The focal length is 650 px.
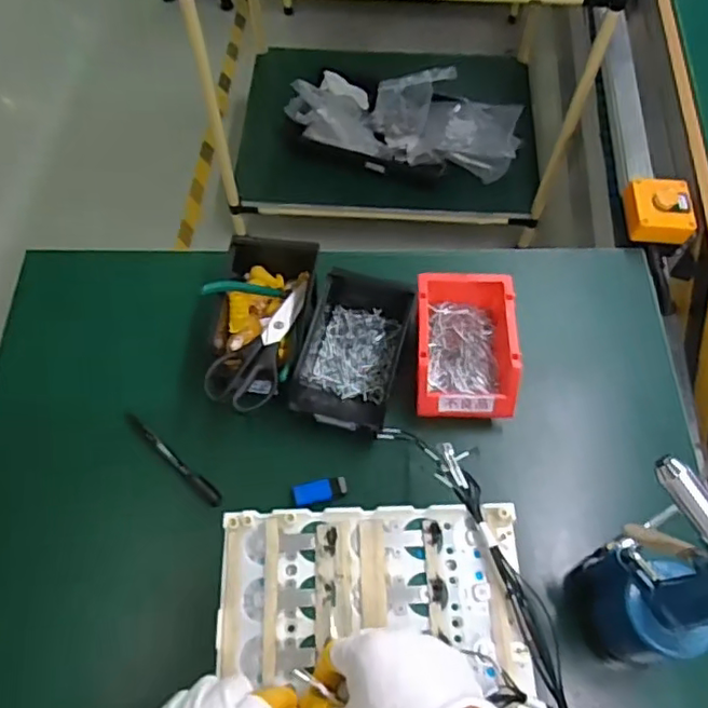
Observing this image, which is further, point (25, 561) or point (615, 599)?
point (25, 561)

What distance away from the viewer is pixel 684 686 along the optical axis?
0.623 meters

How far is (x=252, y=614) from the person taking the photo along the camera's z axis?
503 millimetres

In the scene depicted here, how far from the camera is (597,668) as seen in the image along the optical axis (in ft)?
2.093

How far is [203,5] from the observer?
2.482 meters

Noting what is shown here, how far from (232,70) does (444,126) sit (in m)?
0.961

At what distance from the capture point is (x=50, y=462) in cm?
75.2

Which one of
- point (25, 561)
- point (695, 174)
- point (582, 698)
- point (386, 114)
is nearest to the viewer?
point (582, 698)

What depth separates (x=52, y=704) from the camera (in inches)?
26.62

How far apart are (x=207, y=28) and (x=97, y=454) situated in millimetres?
2214

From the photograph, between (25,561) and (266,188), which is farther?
(266,188)

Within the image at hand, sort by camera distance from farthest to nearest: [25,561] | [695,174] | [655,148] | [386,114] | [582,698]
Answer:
[386,114] > [655,148] > [695,174] > [25,561] > [582,698]

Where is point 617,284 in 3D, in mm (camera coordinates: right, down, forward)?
(354, -93, 868)

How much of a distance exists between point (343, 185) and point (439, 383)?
1.222 m

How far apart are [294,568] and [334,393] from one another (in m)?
0.272

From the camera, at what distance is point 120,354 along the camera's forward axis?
2.856ft

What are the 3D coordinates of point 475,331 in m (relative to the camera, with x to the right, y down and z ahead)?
(0.142, -0.026, 0.758)

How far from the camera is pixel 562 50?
70.45 inches

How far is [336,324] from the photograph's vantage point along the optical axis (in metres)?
0.791

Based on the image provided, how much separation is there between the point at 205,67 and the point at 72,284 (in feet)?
2.389

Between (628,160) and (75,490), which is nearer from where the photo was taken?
(75,490)

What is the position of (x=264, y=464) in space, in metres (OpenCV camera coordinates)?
(-0.104, 0.129, 0.757)

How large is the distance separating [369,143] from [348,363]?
1202mm
